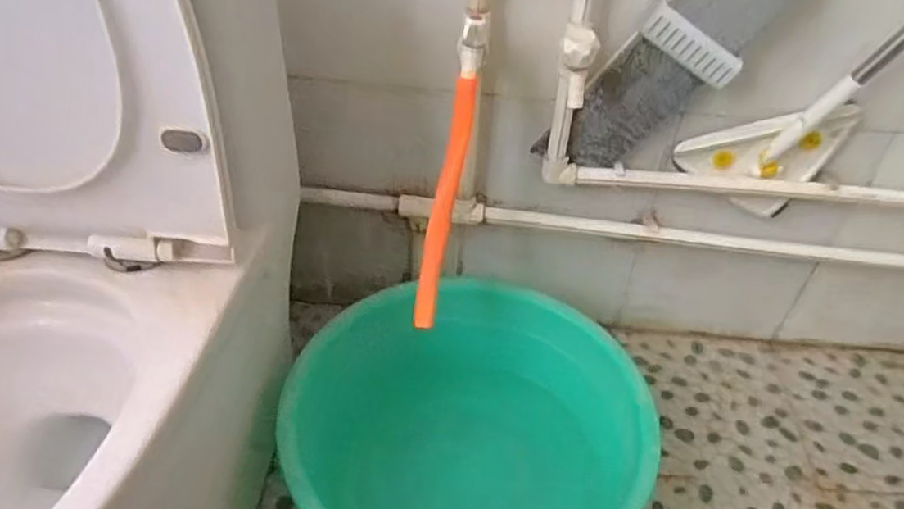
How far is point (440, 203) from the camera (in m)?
0.800
